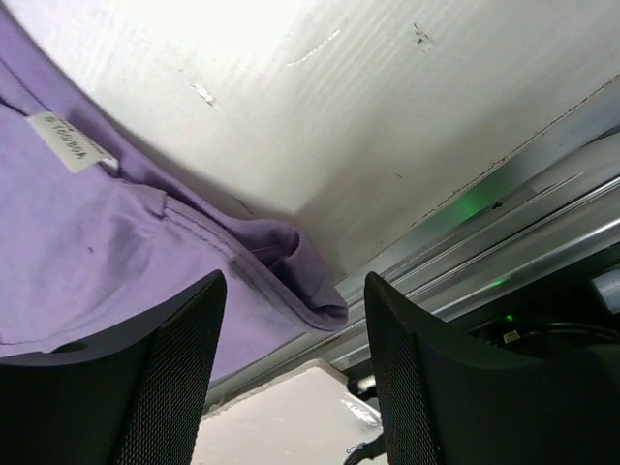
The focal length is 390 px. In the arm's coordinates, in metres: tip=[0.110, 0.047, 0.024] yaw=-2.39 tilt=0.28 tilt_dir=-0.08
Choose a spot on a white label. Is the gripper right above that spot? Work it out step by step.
White label: pixel (70, 144)
Spot straight below the gripper: (303, 251)
Gap right in the image: about -0.084 m
Gap up in the image: about 0.044 m
Image right, in the arm's axes = (cos(yaw), sin(yaw)) = (cos(-2.39), sin(-2.39)) = (-0.731, -0.683)
Image up, in the arm's axes = (-sin(yaw), cos(yaw)) = (0.683, -0.731)
Move = gap right * image right + gap up * image up = -0.084 * (-0.731, -0.683) + 0.044 * (0.683, -0.731) = (0.091, 0.025) m
Target = tip + move = (0.110, 0.047) + (0.091, 0.025) = (0.201, 0.072) m
Length of the move = sqrt(0.091^2 + 0.025^2) = 0.094 m
Lined up (within 0.02 m)? 0.094 >= 0.02, so no
